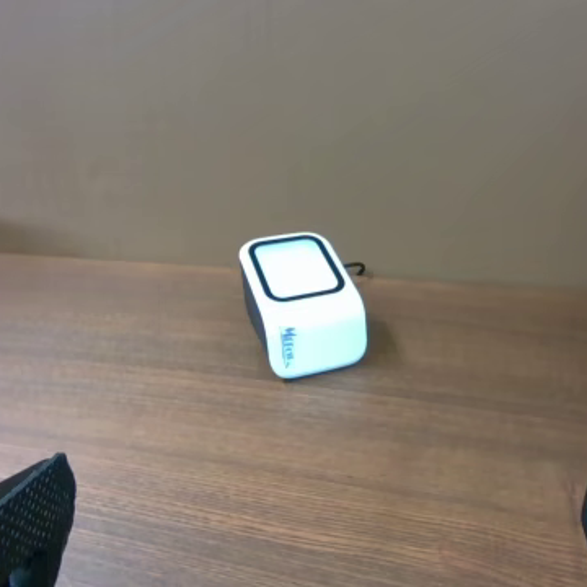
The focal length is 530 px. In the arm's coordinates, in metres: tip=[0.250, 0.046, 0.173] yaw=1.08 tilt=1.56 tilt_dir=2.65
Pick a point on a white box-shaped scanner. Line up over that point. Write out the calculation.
White box-shaped scanner: pixel (304, 300)
Where the gripper would land: below the image
Gap right in the image ≈ -0.025 m
Gap up in the image ≈ 0.329 m
Image right, in the arm's axes = (cos(yaw), sin(yaw)) = (cos(1.08), sin(1.08)) = (0.471, 0.882)
Image up, in the arm's axes = (-sin(yaw), cos(yaw)) = (-0.882, 0.471)
Move = gap right × image right + gap up × image up = -0.025 × (0.471, 0.882) + 0.329 × (-0.882, 0.471) = (-0.302, 0.133) m
Goal = tip + move = (0.250, 0.046) + (-0.302, 0.133) = (-0.052, 0.179) m
Length of the move = √((-0.302)² + 0.133²) = 0.330 m
Lined up to begin with (within 0.02 m)? 0.330 ≥ 0.02, so no
